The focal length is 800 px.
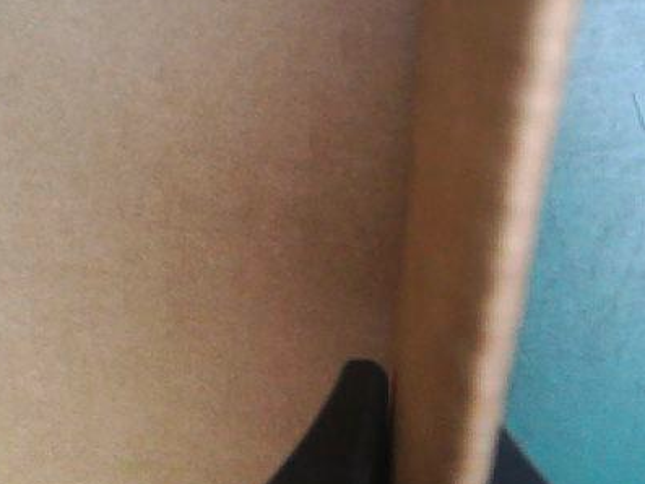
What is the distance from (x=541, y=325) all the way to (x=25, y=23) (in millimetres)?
131

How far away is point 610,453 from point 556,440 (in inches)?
0.53

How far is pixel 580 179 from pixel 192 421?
10.5 cm

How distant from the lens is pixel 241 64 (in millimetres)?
167

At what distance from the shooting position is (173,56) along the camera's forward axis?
168mm

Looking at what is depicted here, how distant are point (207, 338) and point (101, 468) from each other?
0.136 feet

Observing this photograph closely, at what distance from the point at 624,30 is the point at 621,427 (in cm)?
9.4

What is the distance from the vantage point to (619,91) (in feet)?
0.559

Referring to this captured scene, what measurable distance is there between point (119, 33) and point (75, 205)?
3.9cm

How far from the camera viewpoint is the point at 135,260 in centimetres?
18.1

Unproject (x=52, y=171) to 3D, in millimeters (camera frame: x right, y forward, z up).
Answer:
(-58, 179, 15)

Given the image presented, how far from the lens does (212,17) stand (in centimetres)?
16.5

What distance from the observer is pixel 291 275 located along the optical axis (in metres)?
0.177

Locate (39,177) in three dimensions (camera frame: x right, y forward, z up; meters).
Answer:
(-0.061, 0.180, 0.014)

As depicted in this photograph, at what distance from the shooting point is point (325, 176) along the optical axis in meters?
0.170

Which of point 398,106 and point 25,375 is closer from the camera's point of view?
point 398,106

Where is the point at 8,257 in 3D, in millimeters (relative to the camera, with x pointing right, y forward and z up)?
(-69, 186, -3)

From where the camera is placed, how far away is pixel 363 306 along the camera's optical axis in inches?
6.92

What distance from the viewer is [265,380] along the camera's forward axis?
0.185m
